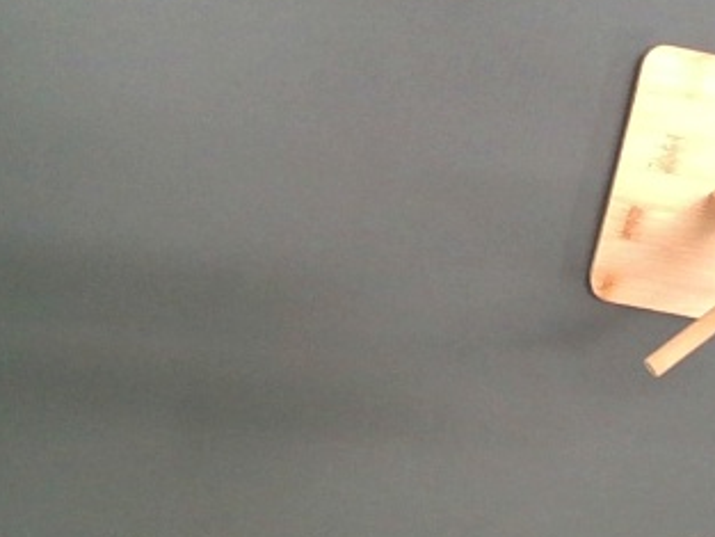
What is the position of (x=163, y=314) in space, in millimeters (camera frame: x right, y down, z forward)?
(-126, 30, 600)

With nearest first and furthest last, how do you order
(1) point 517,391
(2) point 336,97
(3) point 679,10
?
(3) point 679,10
(2) point 336,97
(1) point 517,391

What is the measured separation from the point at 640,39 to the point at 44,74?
365mm

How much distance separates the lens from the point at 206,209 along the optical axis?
0.576 meters

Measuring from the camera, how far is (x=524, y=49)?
518mm

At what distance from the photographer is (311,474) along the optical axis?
61.7 centimetres

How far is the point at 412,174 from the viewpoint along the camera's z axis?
1.803 ft

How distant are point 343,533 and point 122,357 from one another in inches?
7.67

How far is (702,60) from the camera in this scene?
494 millimetres

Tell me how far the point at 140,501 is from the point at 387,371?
0.669 feet

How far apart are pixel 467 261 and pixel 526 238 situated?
4.0cm

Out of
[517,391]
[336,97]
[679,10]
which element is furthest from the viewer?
[517,391]

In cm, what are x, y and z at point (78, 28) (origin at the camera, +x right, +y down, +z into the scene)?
(-16.8, -14.6, 55.7)

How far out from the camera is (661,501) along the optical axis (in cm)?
58.5

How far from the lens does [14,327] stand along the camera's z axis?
619mm

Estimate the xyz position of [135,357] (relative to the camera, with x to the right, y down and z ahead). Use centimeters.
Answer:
(-14.7, 6.0, 61.2)

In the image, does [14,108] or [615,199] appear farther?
[14,108]

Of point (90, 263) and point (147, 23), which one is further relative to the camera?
point (90, 263)

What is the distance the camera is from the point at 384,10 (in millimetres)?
525

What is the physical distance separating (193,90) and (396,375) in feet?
0.732

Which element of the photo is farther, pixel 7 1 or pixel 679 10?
pixel 7 1

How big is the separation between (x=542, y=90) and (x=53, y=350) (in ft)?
1.203

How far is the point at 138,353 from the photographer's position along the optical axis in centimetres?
61.1
